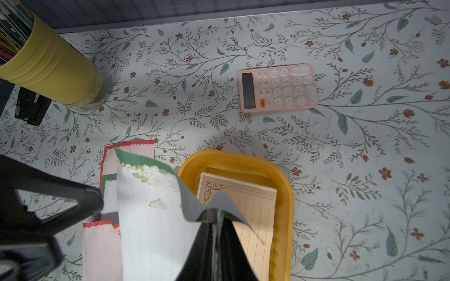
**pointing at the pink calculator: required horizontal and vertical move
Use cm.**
11.5 cm to the right and 3.4 cm up

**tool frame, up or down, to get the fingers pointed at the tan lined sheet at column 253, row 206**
down

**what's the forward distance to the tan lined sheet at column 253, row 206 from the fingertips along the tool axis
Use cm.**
about 12.0 cm

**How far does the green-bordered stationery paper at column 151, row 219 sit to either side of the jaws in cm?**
5.1 cm to the left

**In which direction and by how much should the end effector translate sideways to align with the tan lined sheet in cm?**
5.5 cm to the right

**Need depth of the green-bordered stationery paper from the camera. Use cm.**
about 11.7 cm

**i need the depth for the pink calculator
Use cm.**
about 30.4 cm

